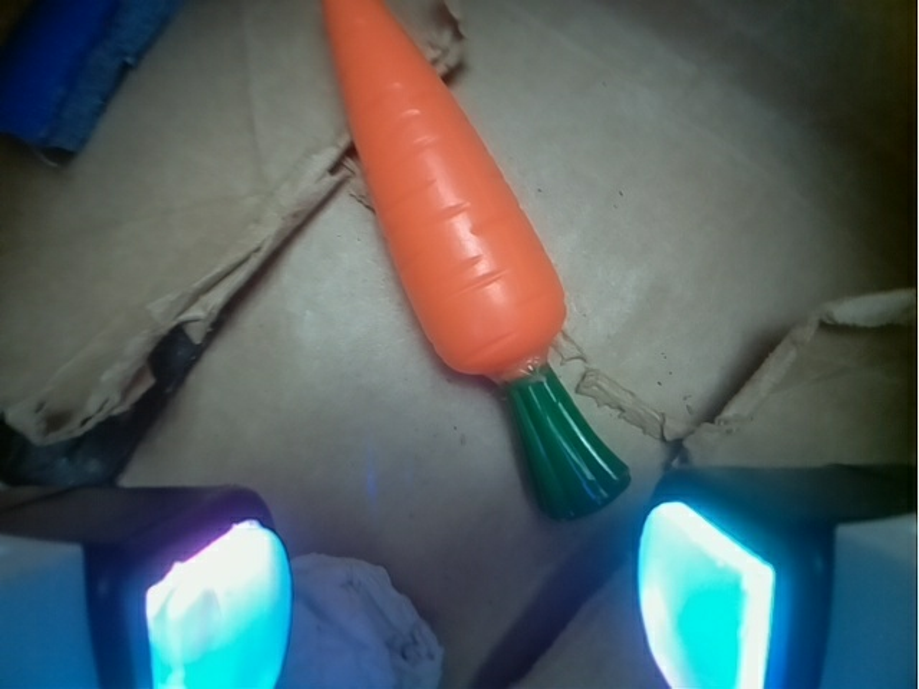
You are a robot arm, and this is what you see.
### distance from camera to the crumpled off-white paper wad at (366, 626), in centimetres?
9

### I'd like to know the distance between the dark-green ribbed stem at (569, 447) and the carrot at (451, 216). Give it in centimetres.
5

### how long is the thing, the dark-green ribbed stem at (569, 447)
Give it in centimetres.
3

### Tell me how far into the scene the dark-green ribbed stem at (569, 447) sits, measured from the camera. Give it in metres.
0.09

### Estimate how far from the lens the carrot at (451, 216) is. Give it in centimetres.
9

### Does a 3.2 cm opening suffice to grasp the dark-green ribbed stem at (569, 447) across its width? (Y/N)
Y

